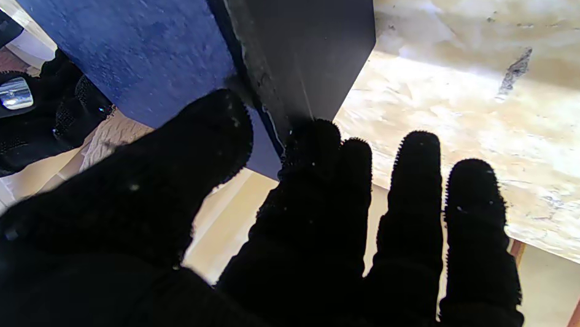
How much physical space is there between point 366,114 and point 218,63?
0.191 m

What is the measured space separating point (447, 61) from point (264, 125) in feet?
0.394

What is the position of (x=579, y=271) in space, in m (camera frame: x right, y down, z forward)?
(0.287, 0.107, 0.324)

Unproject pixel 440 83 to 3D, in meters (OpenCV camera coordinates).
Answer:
(0.091, -0.048, 0.197)

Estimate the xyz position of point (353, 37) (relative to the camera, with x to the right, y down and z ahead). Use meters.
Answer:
(0.031, -0.061, 0.158)

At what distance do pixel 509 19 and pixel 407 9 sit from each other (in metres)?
0.046

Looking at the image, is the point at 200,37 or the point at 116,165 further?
the point at 200,37

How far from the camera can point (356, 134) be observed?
312 millimetres

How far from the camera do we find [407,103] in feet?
0.758

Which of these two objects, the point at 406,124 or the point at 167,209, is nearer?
the point at 167,209

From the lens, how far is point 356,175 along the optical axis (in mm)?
127

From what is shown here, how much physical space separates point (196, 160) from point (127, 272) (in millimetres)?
28

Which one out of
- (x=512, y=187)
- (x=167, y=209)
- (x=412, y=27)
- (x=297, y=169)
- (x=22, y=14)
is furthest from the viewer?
(x=22, y=14)

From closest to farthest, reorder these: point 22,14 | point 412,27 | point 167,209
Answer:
point 167,209, point 412,27, point 22,14

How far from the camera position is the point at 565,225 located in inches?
10.13

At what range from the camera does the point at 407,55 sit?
190 mm

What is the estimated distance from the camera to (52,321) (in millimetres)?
49

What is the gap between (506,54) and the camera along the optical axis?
0.509 ft

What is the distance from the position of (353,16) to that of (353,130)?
6.43 inches

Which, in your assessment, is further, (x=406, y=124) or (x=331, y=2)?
(x=406, y=124)

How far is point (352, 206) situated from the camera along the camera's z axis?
4.67 inches

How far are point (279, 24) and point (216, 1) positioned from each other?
28 mm

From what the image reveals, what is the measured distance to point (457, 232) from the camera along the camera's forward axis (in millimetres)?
118
